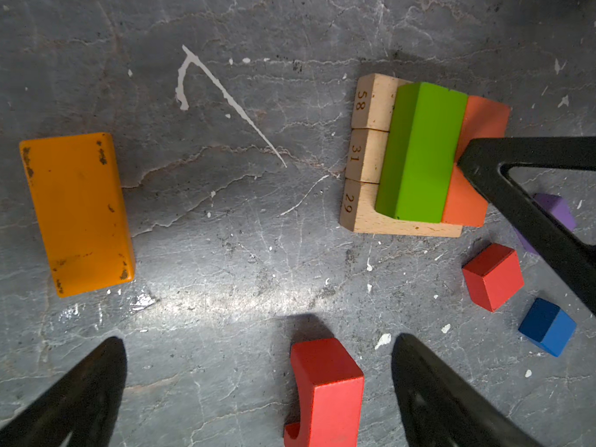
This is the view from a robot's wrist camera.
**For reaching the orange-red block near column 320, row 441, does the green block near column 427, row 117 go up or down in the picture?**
Down

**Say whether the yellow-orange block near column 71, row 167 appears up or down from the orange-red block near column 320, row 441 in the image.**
Up

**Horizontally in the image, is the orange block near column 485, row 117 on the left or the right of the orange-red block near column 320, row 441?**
Right

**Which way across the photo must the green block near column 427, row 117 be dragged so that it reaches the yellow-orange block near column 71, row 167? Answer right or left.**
Left

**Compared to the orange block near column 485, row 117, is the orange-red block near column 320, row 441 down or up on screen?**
Down

